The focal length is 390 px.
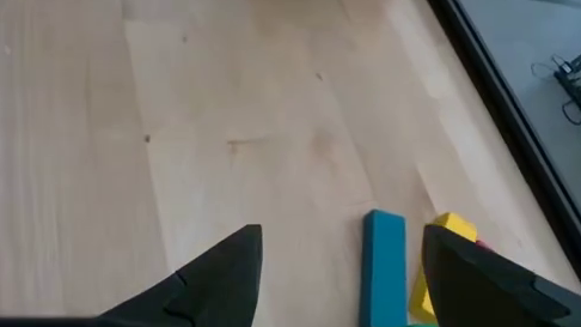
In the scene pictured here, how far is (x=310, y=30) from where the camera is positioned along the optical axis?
324 mm

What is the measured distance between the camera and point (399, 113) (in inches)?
12.34

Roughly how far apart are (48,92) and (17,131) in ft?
0.09

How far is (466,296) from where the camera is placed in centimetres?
7.8

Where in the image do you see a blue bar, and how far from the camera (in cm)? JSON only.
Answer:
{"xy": [384, 268], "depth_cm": 22.6}

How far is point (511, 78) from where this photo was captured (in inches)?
78.77

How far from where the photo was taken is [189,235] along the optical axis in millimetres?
212

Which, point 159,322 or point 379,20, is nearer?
point 159,322

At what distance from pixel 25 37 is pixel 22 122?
0.06 metres

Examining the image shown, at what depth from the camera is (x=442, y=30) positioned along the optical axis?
1.287 feet

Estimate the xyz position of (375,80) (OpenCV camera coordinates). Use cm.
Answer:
(7.2, -6.9, 32.2)

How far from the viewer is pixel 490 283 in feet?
0.23

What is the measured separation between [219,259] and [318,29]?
0.928 feet

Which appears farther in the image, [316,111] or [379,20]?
[379,20]

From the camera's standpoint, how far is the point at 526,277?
6.9 centimetres

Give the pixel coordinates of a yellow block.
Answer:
(458, 224)

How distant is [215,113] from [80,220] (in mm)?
101

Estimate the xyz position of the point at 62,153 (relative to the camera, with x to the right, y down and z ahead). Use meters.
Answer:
(-0.121, -0.005, 0.211)

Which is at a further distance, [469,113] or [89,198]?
[469,113]
